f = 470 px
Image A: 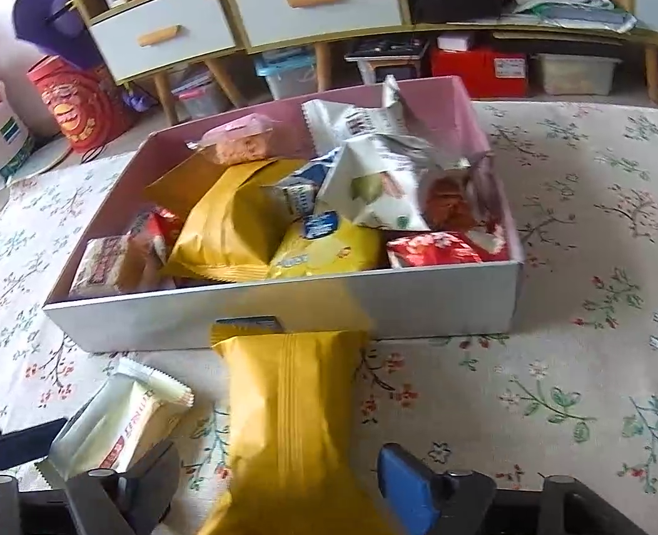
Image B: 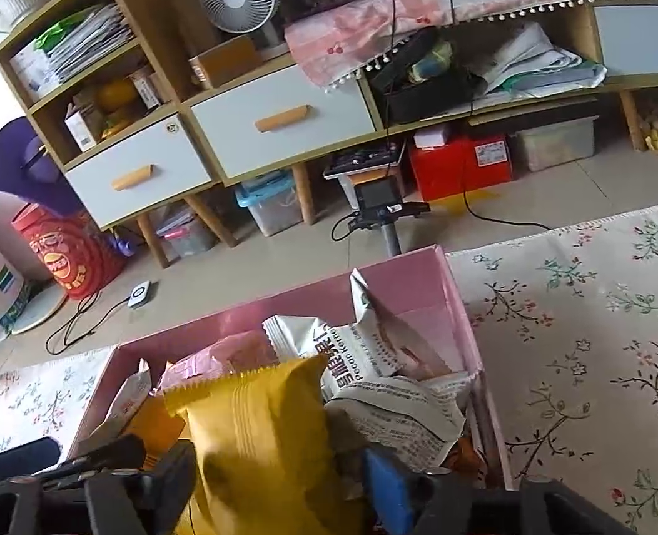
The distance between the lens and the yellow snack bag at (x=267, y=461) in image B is 4.7 inches.
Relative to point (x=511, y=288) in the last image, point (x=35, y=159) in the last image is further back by 30.3 inches.
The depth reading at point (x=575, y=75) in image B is 32.7 inches.
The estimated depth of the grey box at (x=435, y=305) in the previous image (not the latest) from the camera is 7.7 inches.
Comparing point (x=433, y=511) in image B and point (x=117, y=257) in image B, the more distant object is point (x=117, y=257) in image B.
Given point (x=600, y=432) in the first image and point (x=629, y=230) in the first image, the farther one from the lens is point (x=629, y=230) in the first image.
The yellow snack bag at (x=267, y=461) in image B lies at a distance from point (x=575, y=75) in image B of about 39.9 inches.
